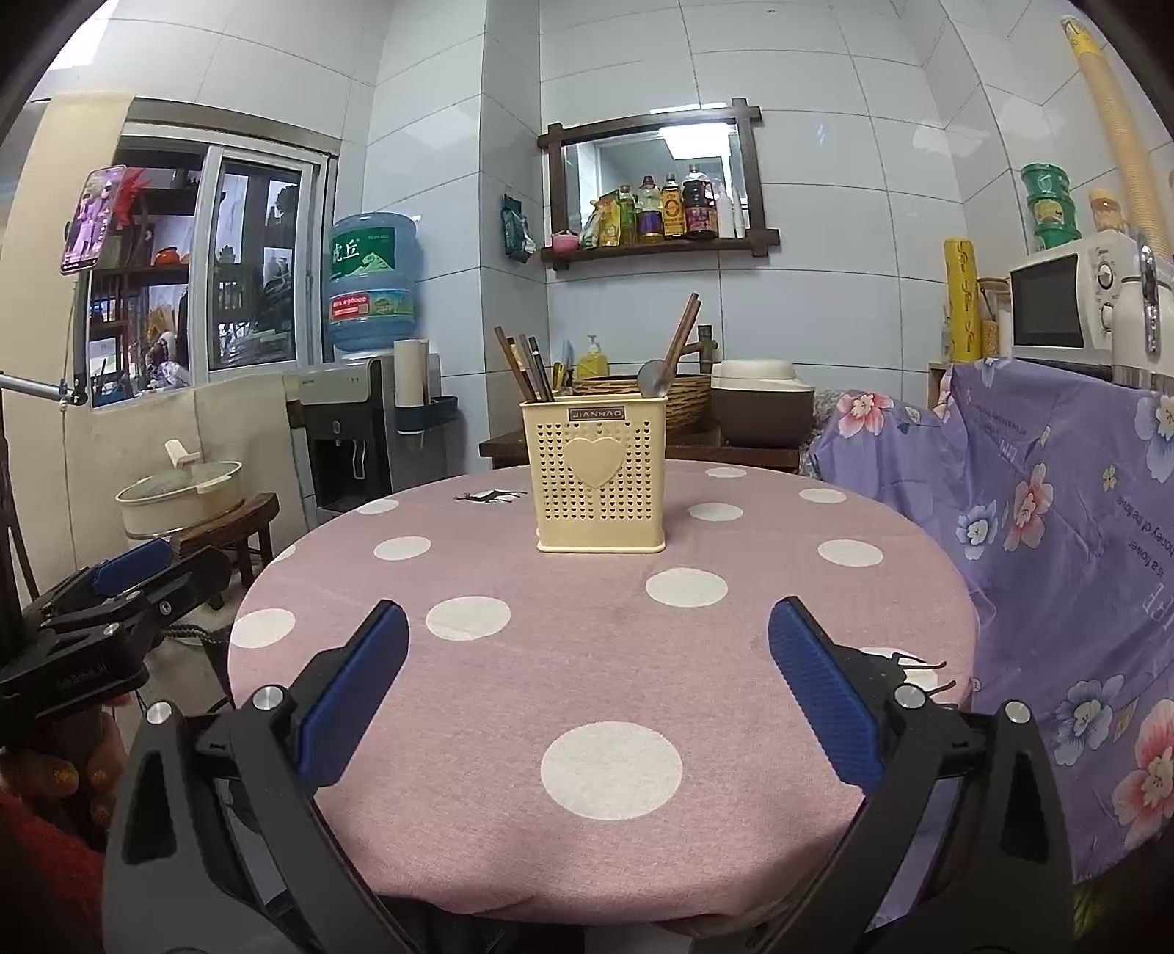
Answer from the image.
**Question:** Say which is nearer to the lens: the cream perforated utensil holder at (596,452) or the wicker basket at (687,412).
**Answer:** The cream perforated utensil holder.

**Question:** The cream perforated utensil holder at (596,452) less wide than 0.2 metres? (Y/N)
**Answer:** Y.

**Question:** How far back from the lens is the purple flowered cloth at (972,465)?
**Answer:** About 0.755 metres.

